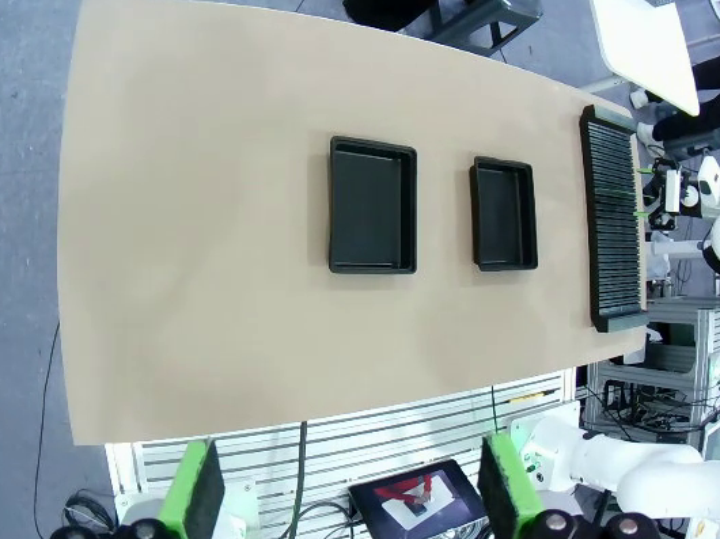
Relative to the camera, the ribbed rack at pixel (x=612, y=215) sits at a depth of 97 centimeters.
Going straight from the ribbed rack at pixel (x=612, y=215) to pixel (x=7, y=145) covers 161 centimeters.
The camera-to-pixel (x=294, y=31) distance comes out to 66 centimeters.
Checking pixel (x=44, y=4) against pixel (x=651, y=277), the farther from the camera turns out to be pixel (x=651, y=277).
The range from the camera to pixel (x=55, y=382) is 121 centimeters.
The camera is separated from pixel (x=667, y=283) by 265 centimeters.
